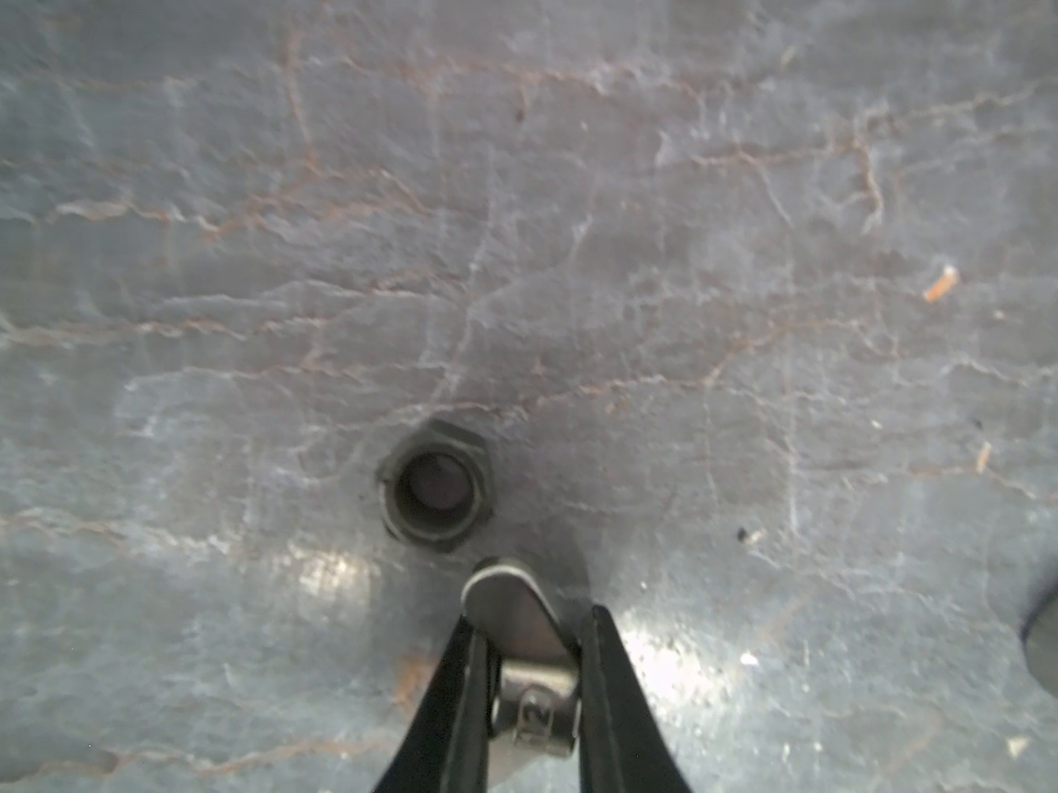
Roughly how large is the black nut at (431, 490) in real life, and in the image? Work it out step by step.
Actual size ≈ 2.4 cm
Edge pixels: (388, 530), (484, 443)
Apparent size = √((484 - 388)² + (530 - 443)²) = 130 px
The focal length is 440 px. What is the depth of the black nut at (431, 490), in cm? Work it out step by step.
Distance = focal length × actual size / apparent size = 440 × 2.4 / 130 = 8.1 cm
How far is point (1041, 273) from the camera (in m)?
0.099
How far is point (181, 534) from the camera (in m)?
0.091
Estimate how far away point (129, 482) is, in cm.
9.0
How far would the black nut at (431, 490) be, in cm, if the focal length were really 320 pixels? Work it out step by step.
Distance = focal length × actual size / apparent size = 320 × 2.4 / 130 = 5.9 cm
